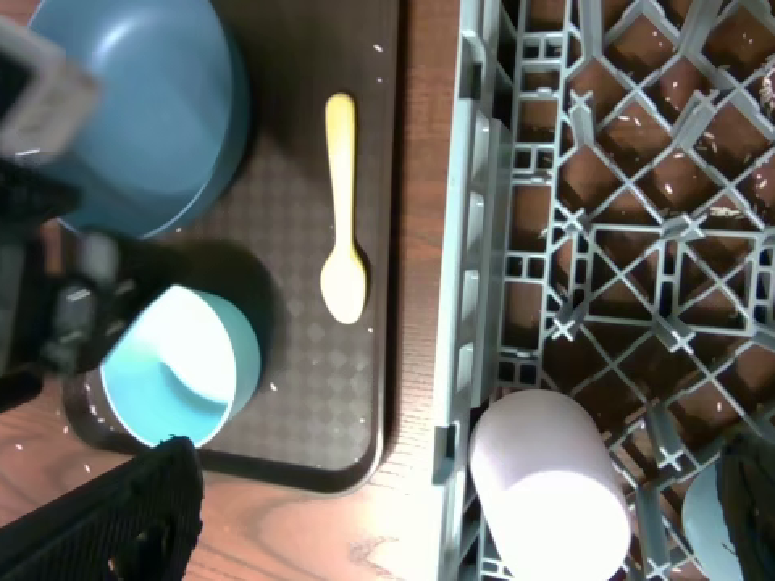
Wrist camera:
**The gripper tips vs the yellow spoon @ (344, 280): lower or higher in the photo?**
lower

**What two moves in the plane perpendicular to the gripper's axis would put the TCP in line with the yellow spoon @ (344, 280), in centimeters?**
left by 7.5 centimeters; down by 7.7 centimeters

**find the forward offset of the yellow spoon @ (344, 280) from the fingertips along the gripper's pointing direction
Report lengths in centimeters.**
26.7 centimeters

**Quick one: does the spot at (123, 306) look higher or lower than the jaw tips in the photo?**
higher

